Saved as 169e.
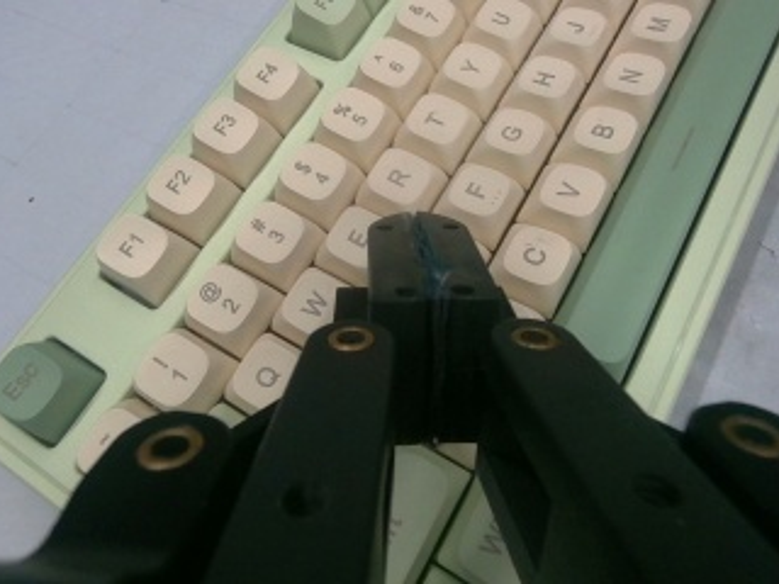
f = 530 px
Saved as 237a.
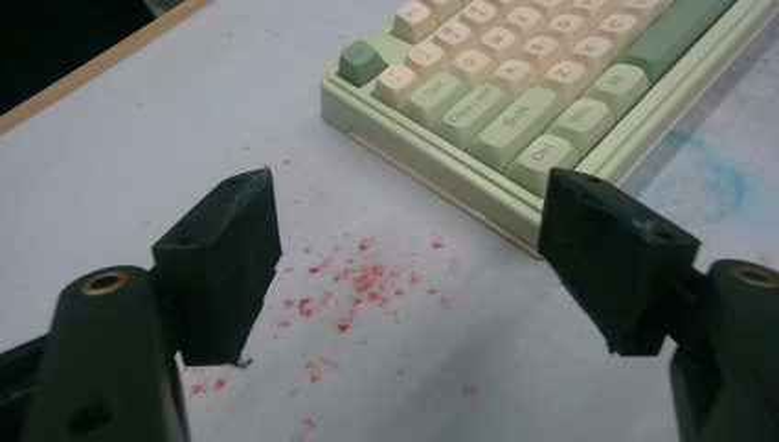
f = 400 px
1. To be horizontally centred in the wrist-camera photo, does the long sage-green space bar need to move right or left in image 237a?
left
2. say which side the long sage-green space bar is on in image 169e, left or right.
right
